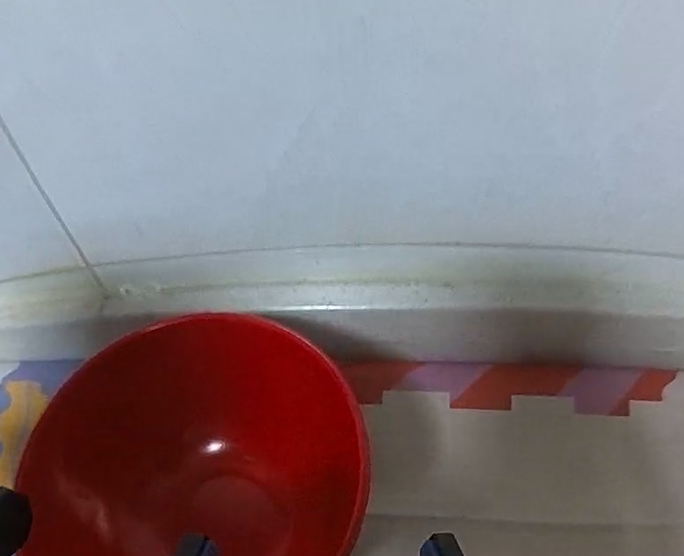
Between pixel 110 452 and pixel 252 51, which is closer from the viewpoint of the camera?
pixel 252 51

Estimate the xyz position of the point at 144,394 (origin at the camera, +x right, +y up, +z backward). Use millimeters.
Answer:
(-74, -42, -189)

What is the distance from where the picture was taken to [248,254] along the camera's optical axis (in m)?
0.21

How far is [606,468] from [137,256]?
21.0cm

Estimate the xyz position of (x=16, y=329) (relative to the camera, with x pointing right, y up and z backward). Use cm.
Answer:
(-16.6, -1.9, -24.1)

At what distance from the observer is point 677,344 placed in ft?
0.64

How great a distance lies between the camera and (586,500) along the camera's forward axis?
176 millimetres

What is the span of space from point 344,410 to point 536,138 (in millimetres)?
106

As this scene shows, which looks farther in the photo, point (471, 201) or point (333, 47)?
point (471, 201)

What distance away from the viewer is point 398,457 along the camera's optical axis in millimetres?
199

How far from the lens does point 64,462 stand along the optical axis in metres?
0.17

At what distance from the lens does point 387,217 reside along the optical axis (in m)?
0.20

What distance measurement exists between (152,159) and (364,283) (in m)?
0.09

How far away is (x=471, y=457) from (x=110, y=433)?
0.453ft

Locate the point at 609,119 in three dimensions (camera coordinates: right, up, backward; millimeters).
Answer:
(83, 54, -153)

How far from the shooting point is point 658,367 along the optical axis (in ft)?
0.67

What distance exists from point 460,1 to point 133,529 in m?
0.21

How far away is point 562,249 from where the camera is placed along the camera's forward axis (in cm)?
19.5

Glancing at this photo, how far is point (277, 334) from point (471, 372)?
3.38 inches

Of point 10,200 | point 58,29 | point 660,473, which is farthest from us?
point 10,200

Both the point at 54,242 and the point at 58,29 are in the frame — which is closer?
the point at 58,29

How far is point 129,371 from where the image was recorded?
0.19 meters

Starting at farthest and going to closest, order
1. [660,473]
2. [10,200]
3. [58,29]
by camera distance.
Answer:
1. [10,200]
2. [660,473]
3. [58,29]
